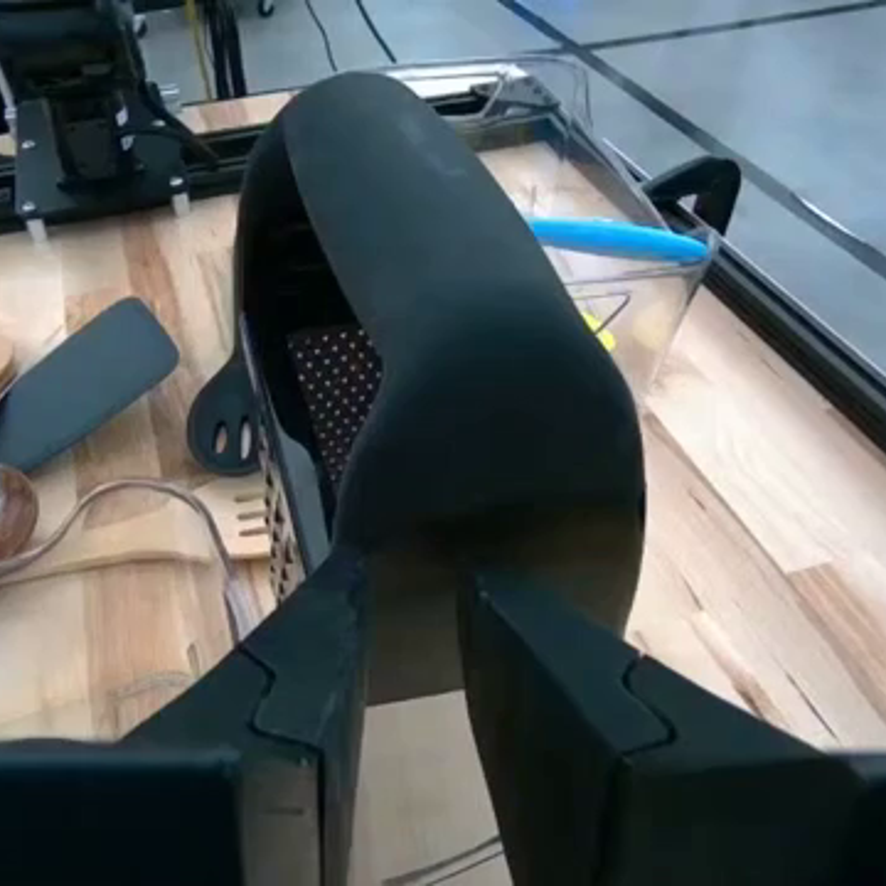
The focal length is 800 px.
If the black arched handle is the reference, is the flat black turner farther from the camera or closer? Farther
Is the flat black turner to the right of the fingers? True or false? False
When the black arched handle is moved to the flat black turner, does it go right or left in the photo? Left
